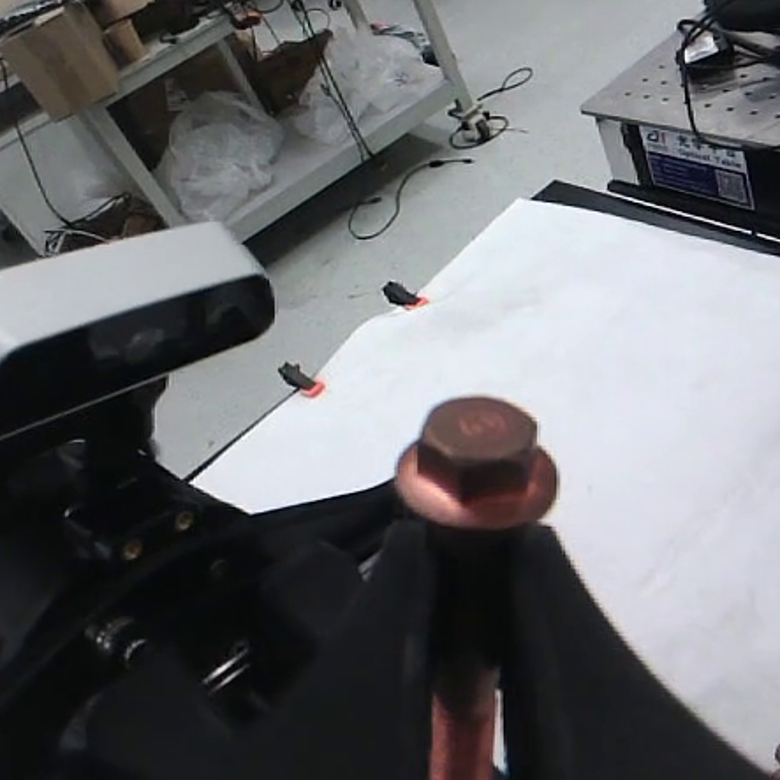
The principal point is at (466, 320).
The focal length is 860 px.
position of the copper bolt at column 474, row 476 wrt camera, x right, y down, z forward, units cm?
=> (0.0, 1.7, 9.7)
